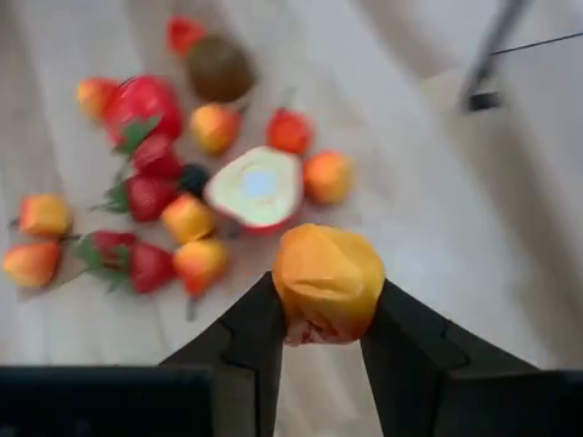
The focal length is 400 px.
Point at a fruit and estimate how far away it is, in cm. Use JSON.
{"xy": [32, 260], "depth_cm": 24.9}
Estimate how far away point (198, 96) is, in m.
0.297
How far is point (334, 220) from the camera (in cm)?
25.4
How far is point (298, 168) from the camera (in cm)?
24.4
